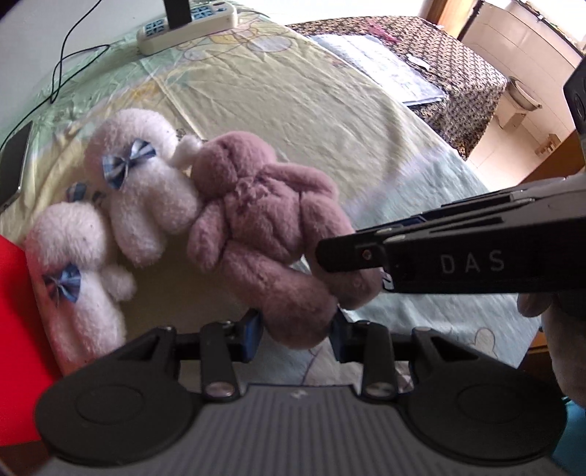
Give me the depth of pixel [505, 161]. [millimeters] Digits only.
1389
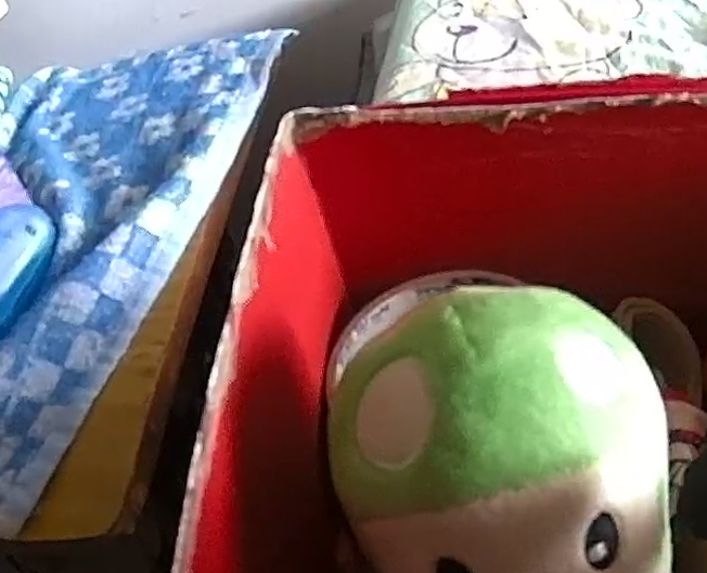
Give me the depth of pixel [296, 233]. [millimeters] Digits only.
249
